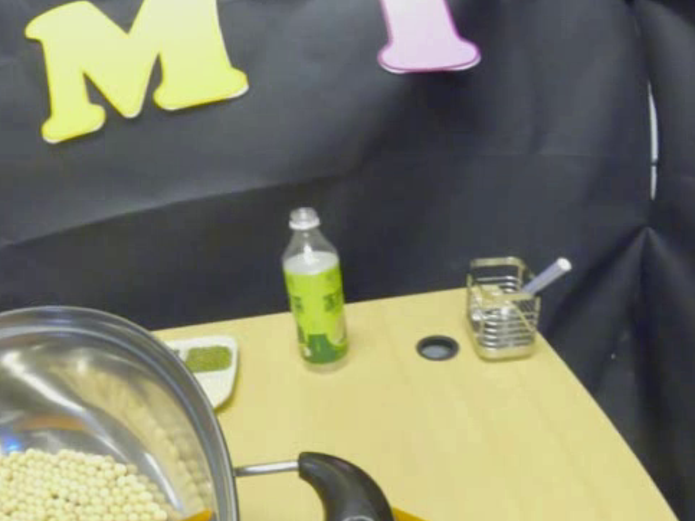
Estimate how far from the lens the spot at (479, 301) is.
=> Maybe 0.555 meters.
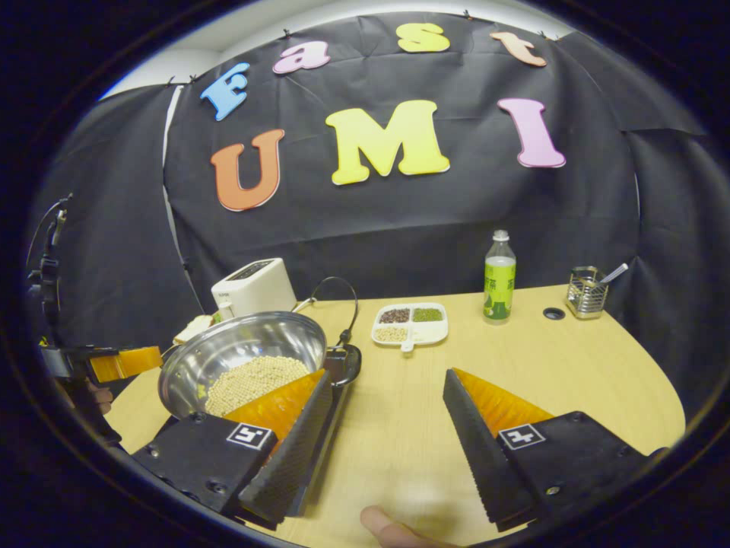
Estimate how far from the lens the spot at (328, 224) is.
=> Maybe 0.750 meters.
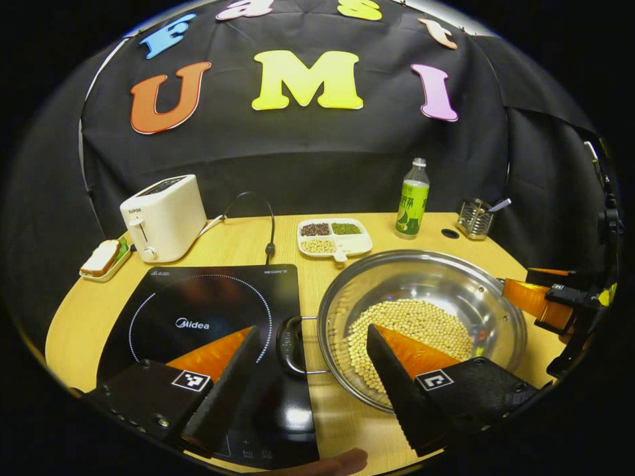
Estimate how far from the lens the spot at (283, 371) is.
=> Maybe 0.158 meters.
